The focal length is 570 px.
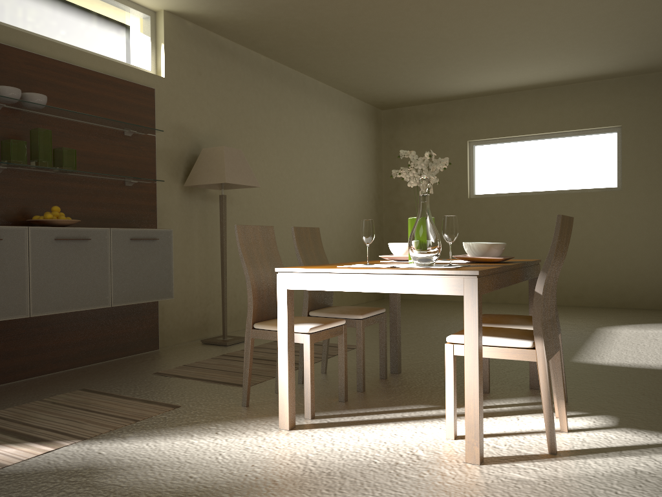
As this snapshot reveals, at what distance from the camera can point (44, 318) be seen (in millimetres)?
4043

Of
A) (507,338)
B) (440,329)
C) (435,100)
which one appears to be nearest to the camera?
(507,338)

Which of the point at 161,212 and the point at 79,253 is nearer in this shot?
the point at 79,253

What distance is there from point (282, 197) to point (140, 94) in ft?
7.41

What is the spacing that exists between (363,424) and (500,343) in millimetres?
818

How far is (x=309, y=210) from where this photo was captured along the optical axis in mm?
7207

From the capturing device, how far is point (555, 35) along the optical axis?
5.86 meters

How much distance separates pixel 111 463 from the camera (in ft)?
7.87

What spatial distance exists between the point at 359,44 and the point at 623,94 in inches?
147

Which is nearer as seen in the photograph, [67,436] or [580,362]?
[67,436]

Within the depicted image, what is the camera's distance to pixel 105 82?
450cm

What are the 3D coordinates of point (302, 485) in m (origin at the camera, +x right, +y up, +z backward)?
(-0.11, -0.89, -2.16)

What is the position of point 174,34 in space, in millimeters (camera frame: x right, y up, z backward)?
(-1418, 1940, -5206)

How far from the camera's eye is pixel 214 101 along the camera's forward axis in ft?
18.6

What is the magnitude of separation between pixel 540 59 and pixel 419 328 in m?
3.43

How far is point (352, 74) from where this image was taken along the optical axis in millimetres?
7148

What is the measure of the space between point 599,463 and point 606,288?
581 centimetres

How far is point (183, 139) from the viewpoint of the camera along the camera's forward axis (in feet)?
17.4

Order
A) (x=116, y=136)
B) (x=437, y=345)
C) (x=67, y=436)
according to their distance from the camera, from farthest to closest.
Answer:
(x=437, y=345), (x=116, y=136), (x=67, y=436)

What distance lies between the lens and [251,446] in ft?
8.44

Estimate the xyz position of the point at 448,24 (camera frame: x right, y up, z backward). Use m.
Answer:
(1.14, 2.16, -5.54)

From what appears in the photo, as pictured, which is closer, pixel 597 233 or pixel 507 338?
pixel 507 338

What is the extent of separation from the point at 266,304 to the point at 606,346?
3.18m
